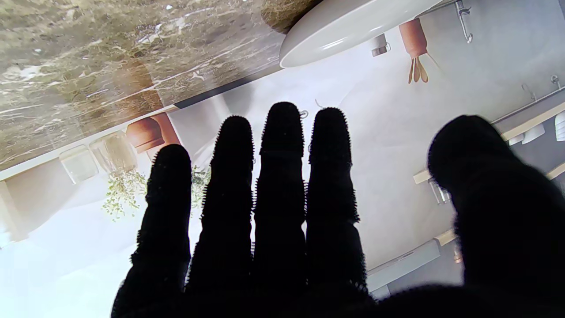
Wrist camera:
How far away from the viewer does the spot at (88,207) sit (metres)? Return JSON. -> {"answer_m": 0.587}
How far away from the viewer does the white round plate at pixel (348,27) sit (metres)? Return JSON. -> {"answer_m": 0.351}
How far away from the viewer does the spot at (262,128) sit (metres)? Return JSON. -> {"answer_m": 0.658}
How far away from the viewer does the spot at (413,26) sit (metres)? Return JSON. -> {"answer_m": 0.687}
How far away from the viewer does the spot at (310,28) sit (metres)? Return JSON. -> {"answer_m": 0.262}
